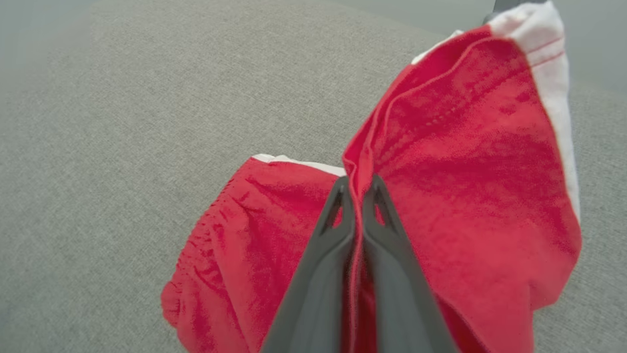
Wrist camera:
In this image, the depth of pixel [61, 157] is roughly 31.7cm.
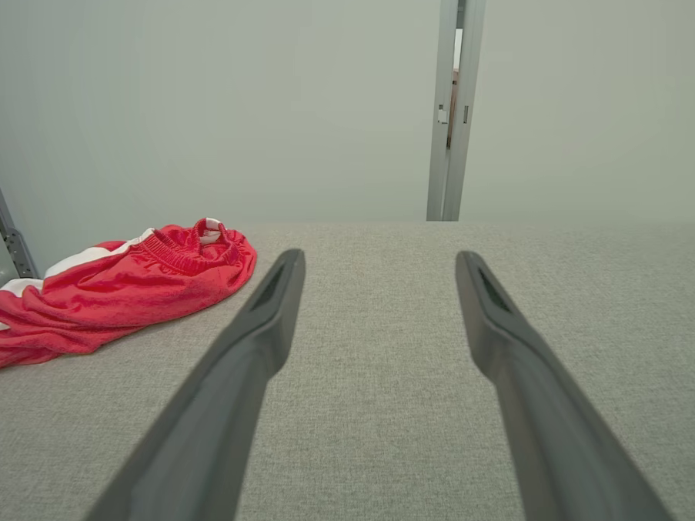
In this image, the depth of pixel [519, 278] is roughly 38.8cm.
